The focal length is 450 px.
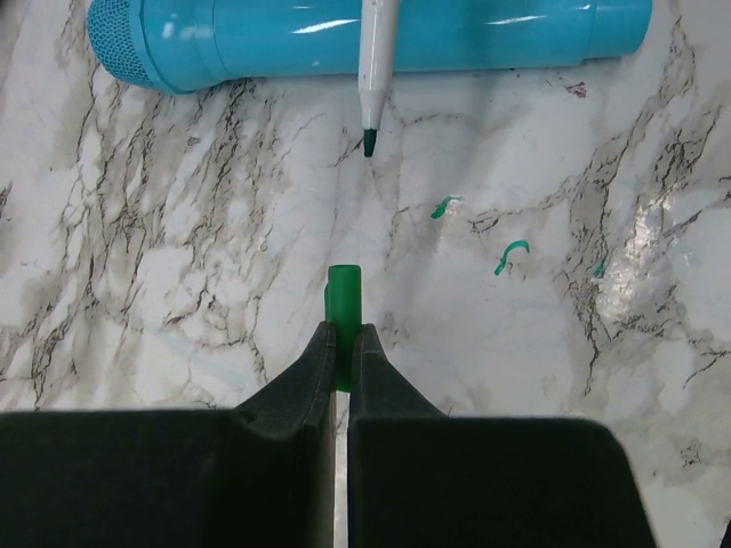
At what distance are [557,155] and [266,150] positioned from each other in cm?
13.4

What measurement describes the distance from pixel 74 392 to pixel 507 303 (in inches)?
8.63

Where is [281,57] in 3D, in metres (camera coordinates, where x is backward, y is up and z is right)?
(-0.192, 0.096, -0.038)

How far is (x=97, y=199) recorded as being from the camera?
0.782 feet

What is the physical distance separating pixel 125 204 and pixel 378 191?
0.447 feet

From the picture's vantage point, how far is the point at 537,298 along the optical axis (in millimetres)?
184

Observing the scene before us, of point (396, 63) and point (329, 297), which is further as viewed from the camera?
point (396, 63)

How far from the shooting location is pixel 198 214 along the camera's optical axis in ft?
0.734

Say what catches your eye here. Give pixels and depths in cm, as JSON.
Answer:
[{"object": "teal cylinder", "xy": [230, 47], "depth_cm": 19.2}, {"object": "small green cap", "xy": [344, 287], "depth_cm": 14.3}]

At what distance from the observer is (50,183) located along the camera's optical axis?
0.809 ft

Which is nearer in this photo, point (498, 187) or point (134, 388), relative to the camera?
point (498, 187)

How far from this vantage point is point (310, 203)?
21.1 cm

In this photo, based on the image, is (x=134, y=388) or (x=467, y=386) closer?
(x=467, y=386)

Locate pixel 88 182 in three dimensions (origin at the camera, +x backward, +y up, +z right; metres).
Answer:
(-0.241, 0.053, -0.152)

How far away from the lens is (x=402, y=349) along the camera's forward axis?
19.4 cm

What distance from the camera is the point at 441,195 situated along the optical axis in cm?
19.8

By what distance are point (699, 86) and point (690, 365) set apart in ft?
0.369

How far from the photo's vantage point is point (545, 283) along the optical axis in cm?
18.4
